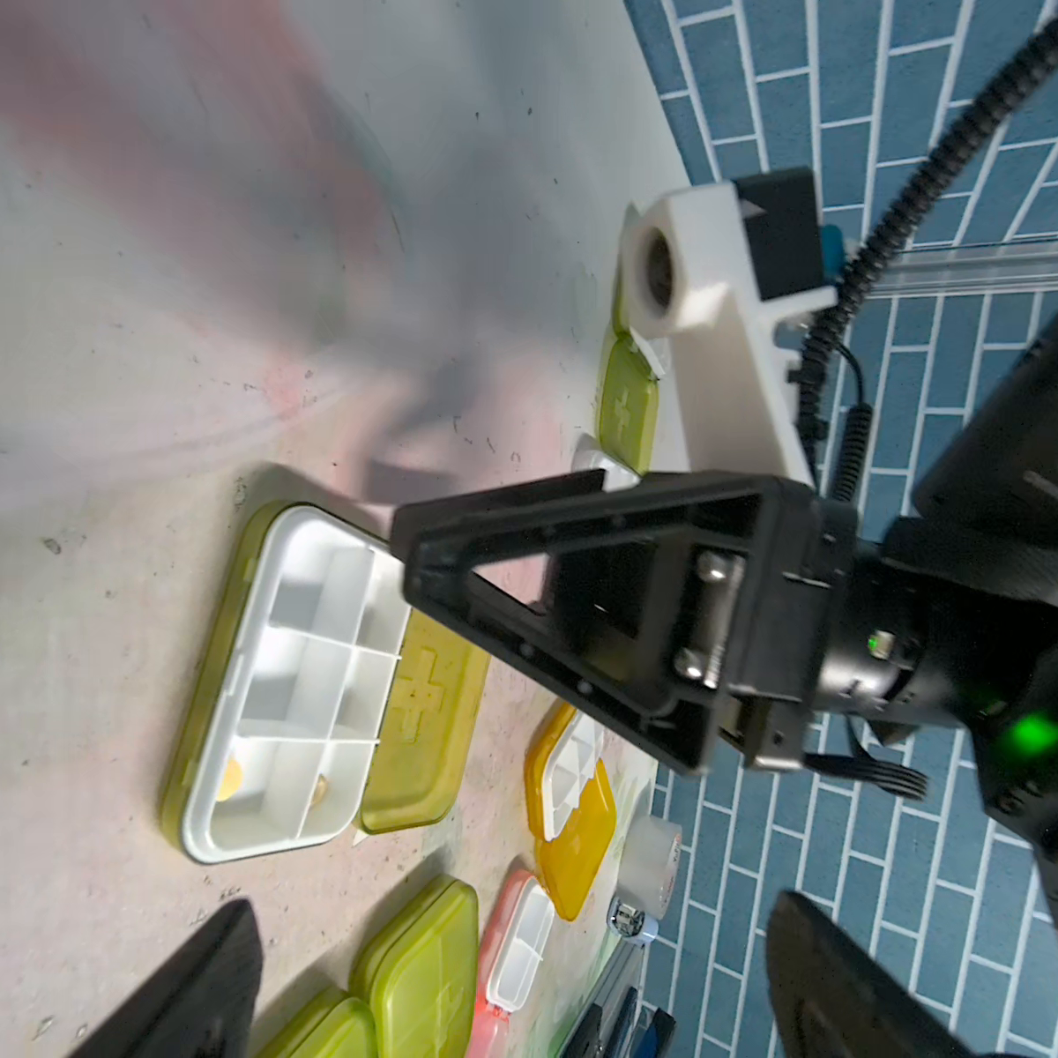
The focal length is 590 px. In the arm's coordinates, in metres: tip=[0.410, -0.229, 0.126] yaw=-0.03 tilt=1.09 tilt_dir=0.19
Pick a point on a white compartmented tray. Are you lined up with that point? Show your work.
White compartmented tray: pixel (306, 685)
Where the gripper would land, going straight down: (113, 728)
Error right in the picture: about 0.057 m
Error up in the picture: about -0.014 m, after correcting for the viewing angle (in raw pixels, the point is above the landing spot)
Picture right, in the arm's axes = (cos(yaw), sin(yaw)) = (cos(-0.03), sin(-0.03)) = (1.000, -0.030)
Picture up, in the arm's axes = (-sin(yaw), cos(yaw)) = (0.030, 1.000)
Move = error right * picture right + error up * picture up = 0.057 * (1.000, -0.030) + (-0.014) * (0.030, 1.000) = (0.057, -0.016) m
Target = tip + move = (0.410, -0.229) + (0.057, -0.016) = (0.467, -0.245) m
Length of the move = sqrt(0.057^2 + (-0.016)^2) = 0.059 m
Lined up (within 0.02 m)? 0.059 >= 0.02, so no
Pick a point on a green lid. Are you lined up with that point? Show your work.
Green lid: pixel (418, 964)
Where the gripper would land, going straight down: (113, 728)
Error right in the picture: about 0.088 m
Error up in the picture: about -0.146 m
Picture right, in the arm's axes = (cos(yaw), sin(yaw)) = (cos(-0.03), sin(-0.03)) = (1.000, -0.030)
Picture up, in the arm's axes = (-sin(yaw), cos(yaw)) = (0.030, 1.000)
Move = error right * picture right + error up * picture up = 0.088 * (1.000, -0.030) + (-0.146) * (0.030, 1.000) = (0.084, -0.149) m
Target = tip + move = (0.410, -0.229) + (0.084, -0.149) = (0.494, -0.378) m
Length of the move = sqrt(0.084^2 + (-0.149)^2) = 0.171 m
Lined up (within 0.02 m)? 0.171 >= 0.02, so no
